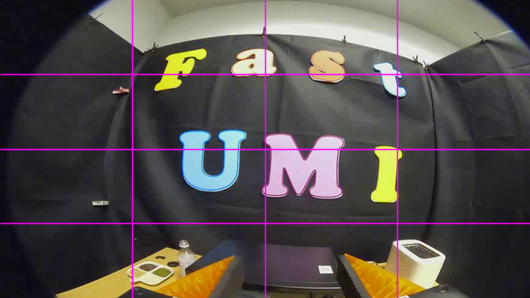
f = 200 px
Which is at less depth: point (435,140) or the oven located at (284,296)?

The oven located at (284,296)

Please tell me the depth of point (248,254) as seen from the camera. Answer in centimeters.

39.7cm

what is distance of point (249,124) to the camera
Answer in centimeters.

91.1cm

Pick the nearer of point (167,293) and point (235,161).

Point (167,293)

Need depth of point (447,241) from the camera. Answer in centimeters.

61.4cm

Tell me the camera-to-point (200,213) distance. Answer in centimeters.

82.1cm

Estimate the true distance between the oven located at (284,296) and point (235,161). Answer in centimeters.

68.6cm

